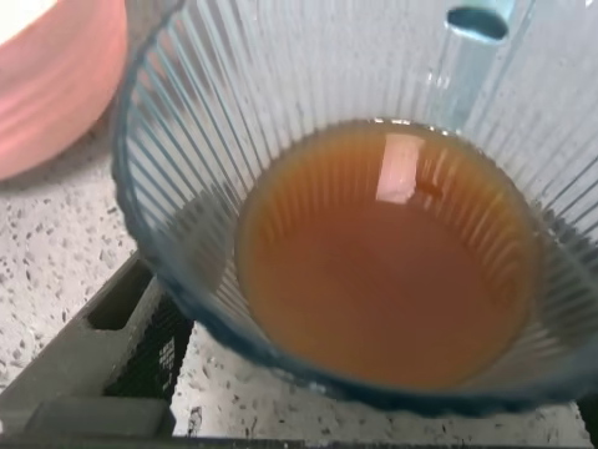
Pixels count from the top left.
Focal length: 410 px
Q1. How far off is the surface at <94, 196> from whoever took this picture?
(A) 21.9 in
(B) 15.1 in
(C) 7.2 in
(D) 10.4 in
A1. (C) 7.2 in

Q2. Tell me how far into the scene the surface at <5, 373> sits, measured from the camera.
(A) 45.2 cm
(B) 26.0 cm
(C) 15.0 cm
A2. (C) 15.0 cm

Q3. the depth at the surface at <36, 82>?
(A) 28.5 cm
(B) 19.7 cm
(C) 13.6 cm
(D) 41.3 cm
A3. (C) 13.6 cm

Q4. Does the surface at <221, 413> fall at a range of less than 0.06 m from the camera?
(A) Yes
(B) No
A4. (B) No

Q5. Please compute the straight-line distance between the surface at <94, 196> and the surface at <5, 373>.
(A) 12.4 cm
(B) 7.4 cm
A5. (B) 7.4 cm

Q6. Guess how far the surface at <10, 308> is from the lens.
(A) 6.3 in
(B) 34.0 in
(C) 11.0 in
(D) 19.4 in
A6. (A) 6.3 in

